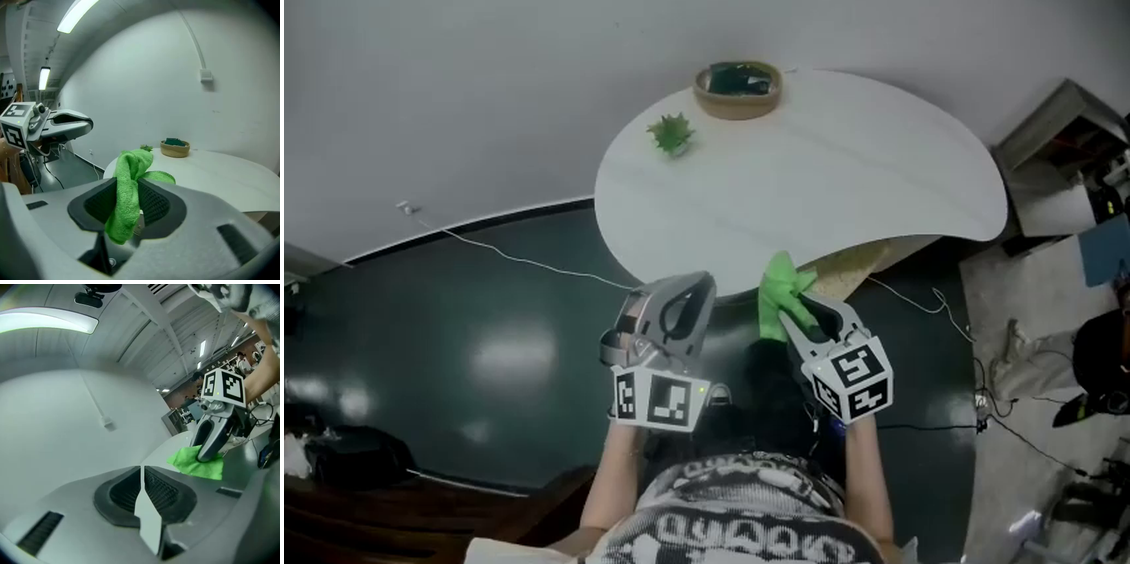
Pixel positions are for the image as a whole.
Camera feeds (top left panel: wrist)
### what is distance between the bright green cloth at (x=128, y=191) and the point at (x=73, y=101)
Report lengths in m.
Estimated: 2.159 m.

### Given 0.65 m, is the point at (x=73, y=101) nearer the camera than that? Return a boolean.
false

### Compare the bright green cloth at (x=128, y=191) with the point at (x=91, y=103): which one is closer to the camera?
The bright green cloth at (x=128, y=191), I think.

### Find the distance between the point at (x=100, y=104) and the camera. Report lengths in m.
That's 1.010 m.

